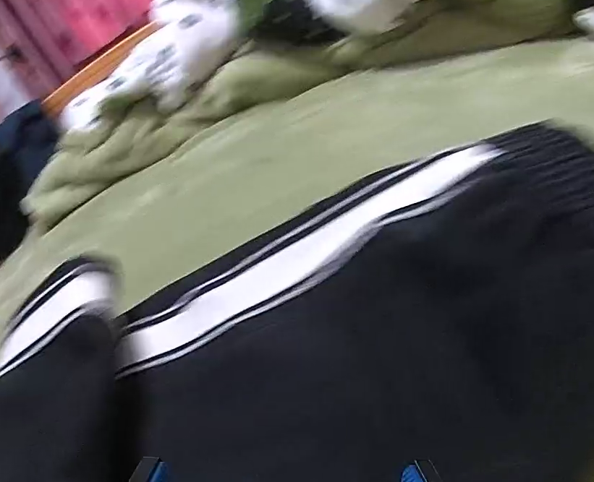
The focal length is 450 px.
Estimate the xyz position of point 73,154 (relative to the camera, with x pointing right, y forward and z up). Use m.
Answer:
(-0.456, 0.842, 0.204)

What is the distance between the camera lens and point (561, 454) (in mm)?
124

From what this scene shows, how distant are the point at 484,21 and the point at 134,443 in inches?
26.60

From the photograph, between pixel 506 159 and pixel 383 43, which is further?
pixel 383 43

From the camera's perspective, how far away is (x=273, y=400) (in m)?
0.204

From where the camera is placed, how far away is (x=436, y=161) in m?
0.245

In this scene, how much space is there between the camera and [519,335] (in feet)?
0.509

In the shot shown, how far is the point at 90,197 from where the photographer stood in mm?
862

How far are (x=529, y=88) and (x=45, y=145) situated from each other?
1107 mm

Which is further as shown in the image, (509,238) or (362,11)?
(362,11)

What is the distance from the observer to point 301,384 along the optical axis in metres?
0.204

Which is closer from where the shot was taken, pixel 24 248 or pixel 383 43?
pixel 383 43

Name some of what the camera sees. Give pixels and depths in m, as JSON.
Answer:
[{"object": "pants", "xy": [385, 353], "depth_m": 0.195}]

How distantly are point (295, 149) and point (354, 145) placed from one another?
86 millimetres

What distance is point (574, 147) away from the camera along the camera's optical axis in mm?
190

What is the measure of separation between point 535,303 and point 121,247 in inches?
19.20

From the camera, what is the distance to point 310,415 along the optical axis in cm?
18.8

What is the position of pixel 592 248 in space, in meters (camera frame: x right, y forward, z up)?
(0.113, 0.145, 0.004)
